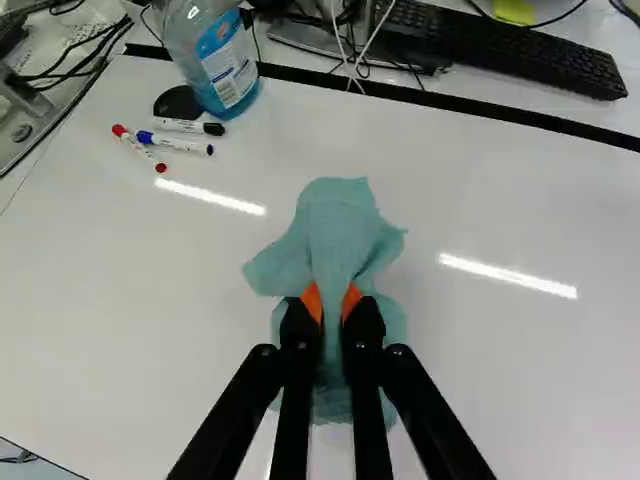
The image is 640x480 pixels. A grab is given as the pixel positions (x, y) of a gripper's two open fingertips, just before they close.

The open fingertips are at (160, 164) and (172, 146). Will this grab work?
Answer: No

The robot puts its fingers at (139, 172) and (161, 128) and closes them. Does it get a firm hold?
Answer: No

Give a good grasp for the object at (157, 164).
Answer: [[138, 164], [162, 134]]

